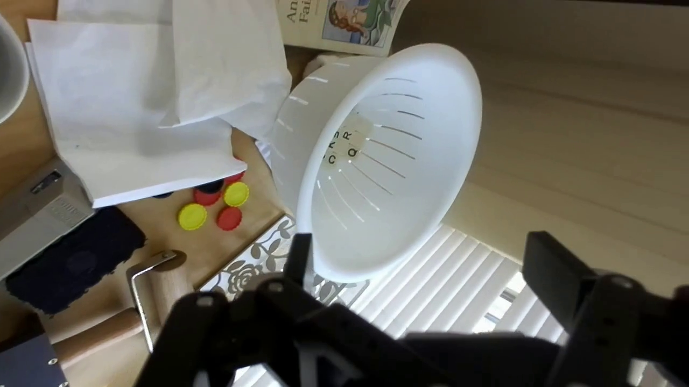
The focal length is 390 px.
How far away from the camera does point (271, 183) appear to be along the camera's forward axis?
0.512 m

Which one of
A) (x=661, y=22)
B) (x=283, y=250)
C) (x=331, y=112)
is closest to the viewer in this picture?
(x=331, y=112)

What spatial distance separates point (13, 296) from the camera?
1.133ft

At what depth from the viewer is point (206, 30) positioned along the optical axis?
1.177 feet

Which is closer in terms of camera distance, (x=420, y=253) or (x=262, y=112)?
(x=262, y=112)

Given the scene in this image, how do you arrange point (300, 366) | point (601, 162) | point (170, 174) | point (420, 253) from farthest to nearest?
point (601, 162), point (420, 253), point (170, 174), point (300, 366)

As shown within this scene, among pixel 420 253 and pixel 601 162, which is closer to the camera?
pixel 420 253

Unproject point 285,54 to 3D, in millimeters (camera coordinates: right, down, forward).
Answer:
(-70, -162, 452)

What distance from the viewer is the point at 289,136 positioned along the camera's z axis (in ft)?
1.226

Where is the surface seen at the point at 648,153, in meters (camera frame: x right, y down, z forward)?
(0.587, -0.081, 0.769)

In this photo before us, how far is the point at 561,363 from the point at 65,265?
0.402m

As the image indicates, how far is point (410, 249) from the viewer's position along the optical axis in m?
0.492

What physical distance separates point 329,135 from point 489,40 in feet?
3.373

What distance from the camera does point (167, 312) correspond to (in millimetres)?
425

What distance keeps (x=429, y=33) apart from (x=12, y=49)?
1.225m

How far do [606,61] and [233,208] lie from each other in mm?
1017

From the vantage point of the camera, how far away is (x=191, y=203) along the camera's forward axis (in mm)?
437

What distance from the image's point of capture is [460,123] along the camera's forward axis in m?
0.457

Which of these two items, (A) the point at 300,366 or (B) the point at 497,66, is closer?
(A) the point at 300,366

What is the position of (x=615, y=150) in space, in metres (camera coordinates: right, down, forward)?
(0.536, -0.090, 0.788)

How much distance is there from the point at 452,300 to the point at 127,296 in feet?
1.302

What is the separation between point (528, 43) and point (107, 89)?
1.098 meters

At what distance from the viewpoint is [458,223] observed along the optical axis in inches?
26.23
